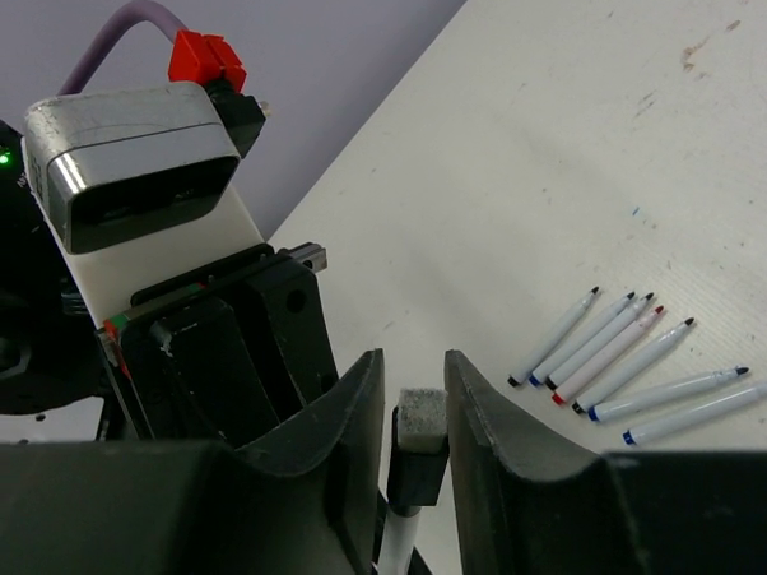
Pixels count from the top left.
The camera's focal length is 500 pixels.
which way to nudge the arm for the pen barrel at pixel x=652, y=397, left or right
A. right
B. left
Answer:
A. right
The pen barrel at pixel x=652, y=397: still ahead of the fingertips after they advance 8.5cm in the direction they face?
A. No
B. Yes
Answer:
A. No
